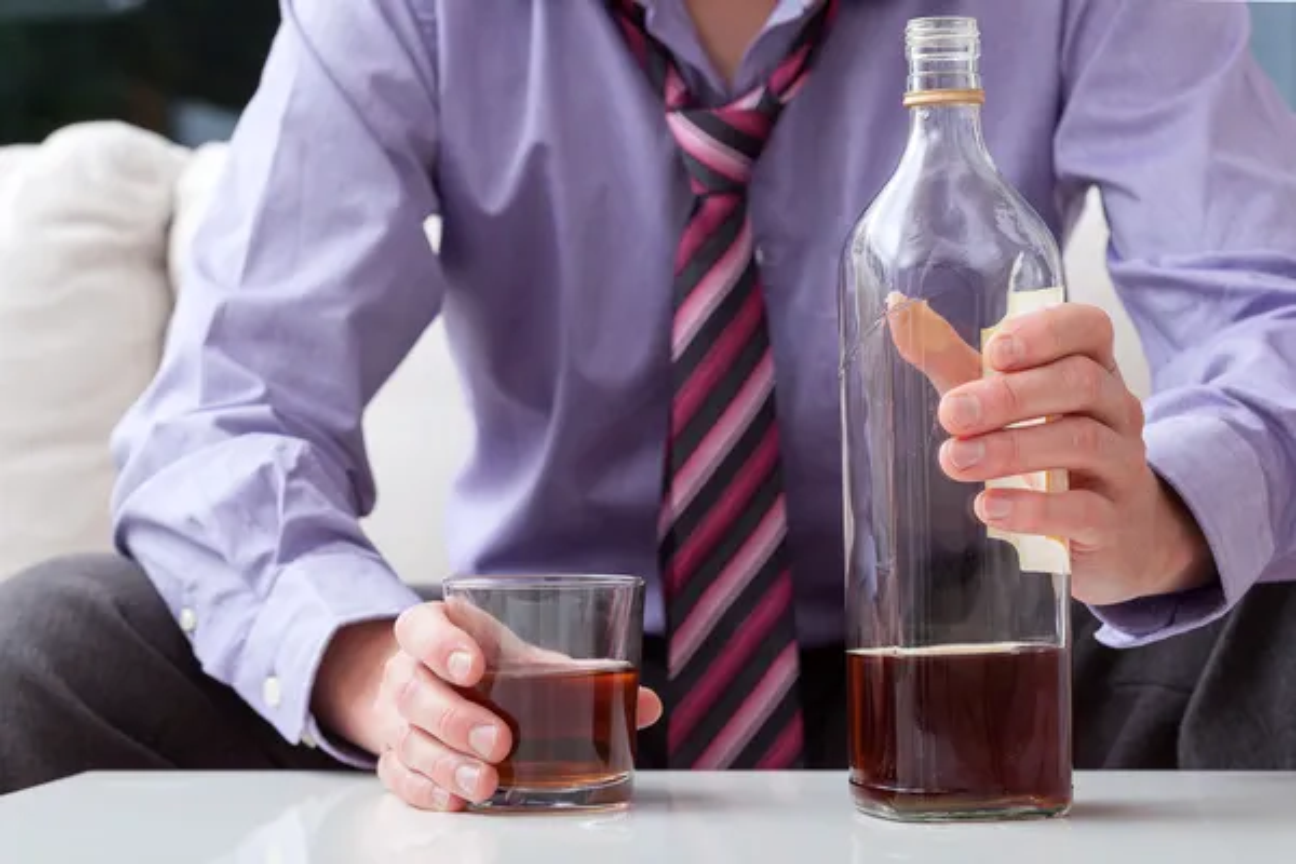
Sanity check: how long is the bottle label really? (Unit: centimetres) That's around 9.6 centimetres.
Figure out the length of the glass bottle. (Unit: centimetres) It comes to about 27.3 centimetres.
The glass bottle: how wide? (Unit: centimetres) roughly 7.3 centimetres
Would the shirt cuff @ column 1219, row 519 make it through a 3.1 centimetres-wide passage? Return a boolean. False
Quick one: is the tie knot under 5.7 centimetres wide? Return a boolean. True
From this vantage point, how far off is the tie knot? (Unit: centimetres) Around 130.2 centimetres.
